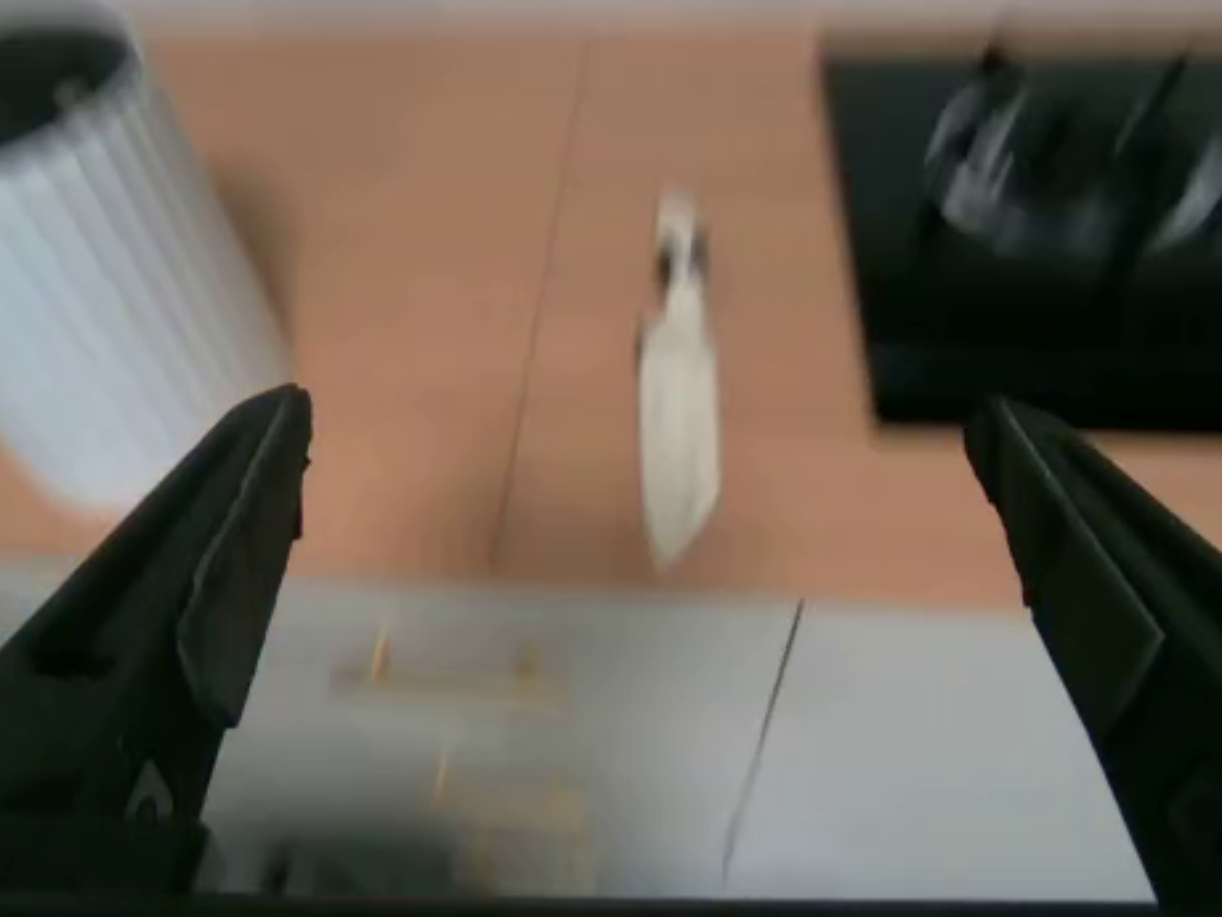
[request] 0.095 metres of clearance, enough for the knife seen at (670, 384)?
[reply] yes
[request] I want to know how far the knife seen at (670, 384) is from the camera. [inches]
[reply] about 18.7 inches
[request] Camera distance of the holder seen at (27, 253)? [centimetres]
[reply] about 33.0 centimetres
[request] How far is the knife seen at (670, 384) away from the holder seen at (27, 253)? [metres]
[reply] about 0.303 metres
